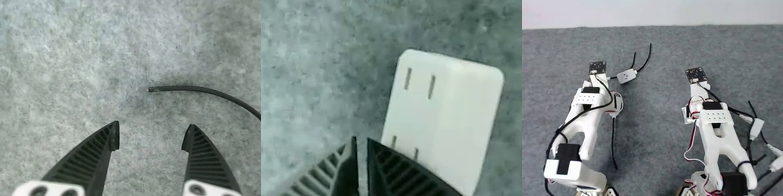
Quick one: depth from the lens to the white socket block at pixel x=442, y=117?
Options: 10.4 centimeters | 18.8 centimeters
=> 10.4 centimeters
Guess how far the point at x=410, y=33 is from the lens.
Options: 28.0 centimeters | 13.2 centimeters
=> 13.2 centimeters
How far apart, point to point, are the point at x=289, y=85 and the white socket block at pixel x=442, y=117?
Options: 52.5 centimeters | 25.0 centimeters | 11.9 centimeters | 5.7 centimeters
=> 5.7 centimeters
